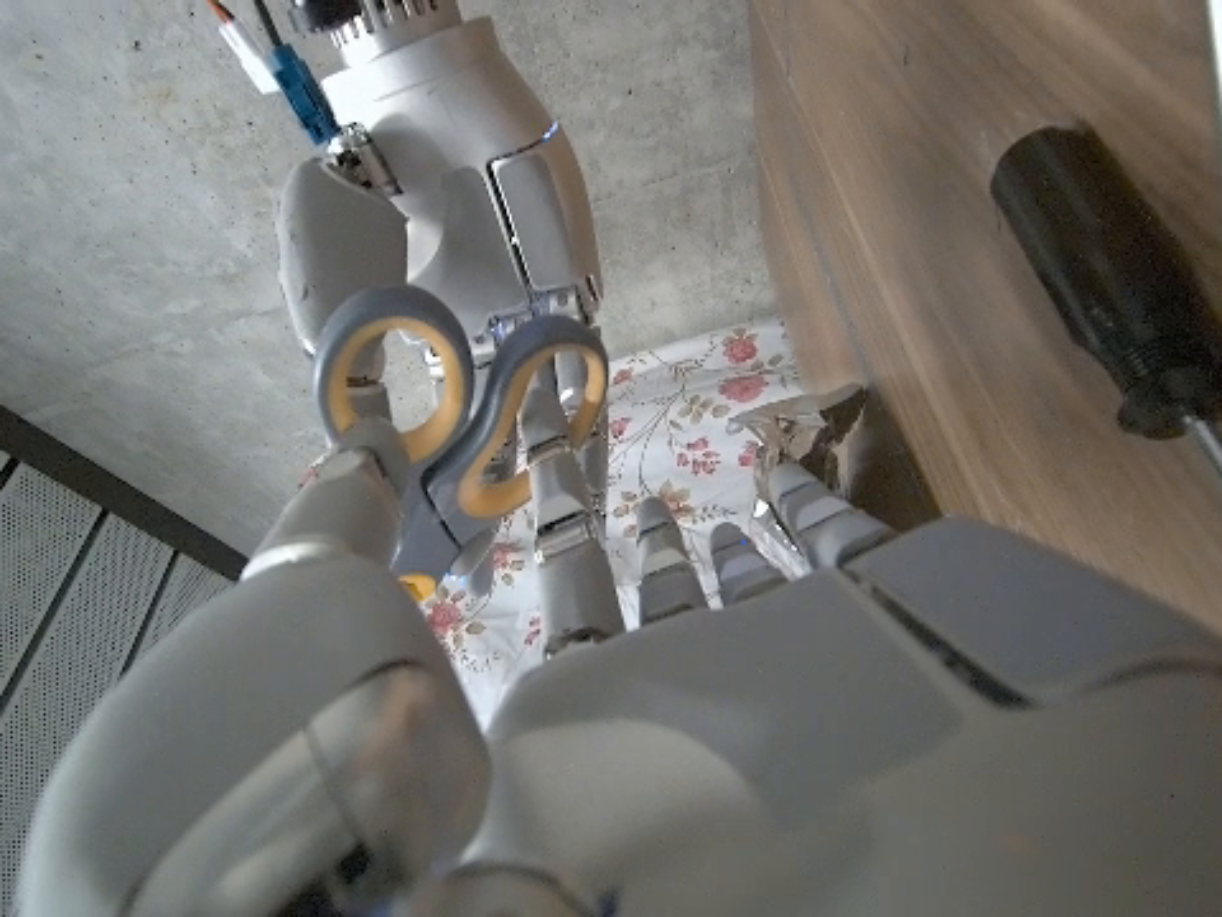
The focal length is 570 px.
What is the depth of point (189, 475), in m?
1.38
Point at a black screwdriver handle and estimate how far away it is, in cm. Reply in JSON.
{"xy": [1098, 245], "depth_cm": 14.4}
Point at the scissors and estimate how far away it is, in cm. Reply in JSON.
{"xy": [454, 505], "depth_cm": 19.5}
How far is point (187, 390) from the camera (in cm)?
116.2
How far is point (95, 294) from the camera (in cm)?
97.7
